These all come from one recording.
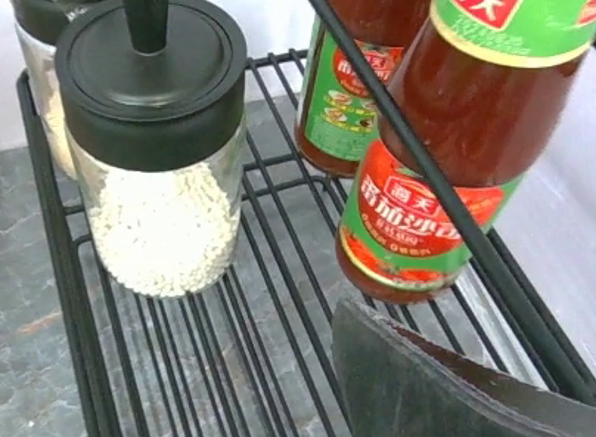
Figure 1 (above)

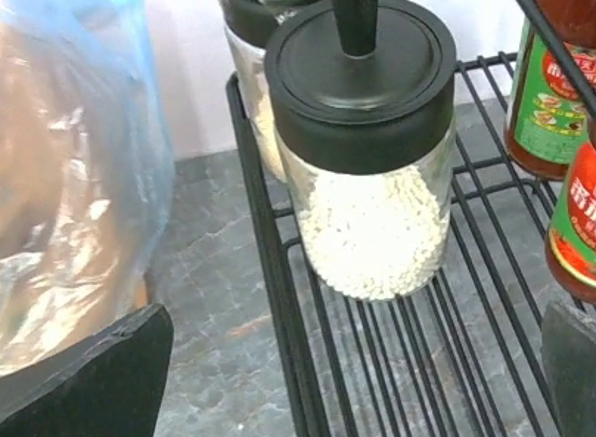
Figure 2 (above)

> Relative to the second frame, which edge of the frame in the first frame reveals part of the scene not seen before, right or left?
Right.
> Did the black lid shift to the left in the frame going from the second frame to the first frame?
Yes.
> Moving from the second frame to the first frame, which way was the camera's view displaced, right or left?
Right.
